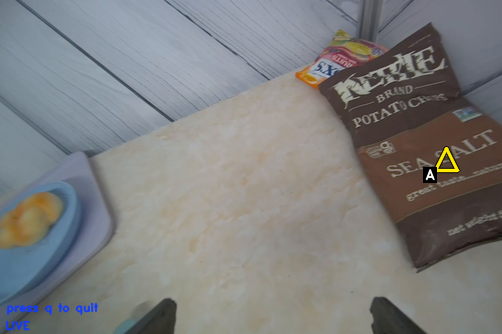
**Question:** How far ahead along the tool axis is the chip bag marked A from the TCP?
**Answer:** About 0.141 m

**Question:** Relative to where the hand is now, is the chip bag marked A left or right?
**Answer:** Right

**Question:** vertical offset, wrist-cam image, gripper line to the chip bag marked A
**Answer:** Up 0.017 m

